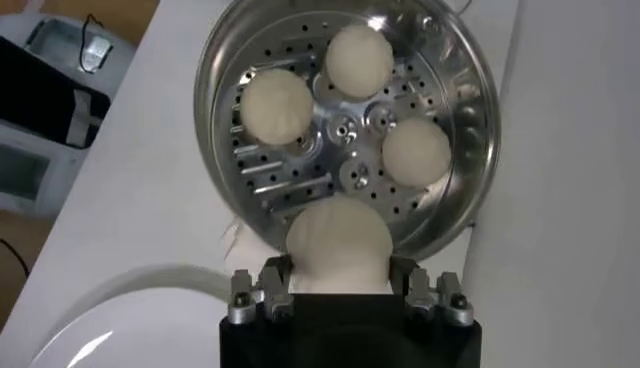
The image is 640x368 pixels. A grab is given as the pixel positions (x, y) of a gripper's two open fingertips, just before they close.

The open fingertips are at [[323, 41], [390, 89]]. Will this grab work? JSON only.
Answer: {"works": true}

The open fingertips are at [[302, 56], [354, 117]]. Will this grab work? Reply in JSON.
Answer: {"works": false, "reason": "misses"}

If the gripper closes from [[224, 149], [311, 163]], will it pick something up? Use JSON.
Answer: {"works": false, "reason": "misses"}

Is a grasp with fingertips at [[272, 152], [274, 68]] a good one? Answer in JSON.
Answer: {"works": true}

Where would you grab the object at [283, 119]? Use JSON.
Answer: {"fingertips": [[232, 99], [319, 119]]}

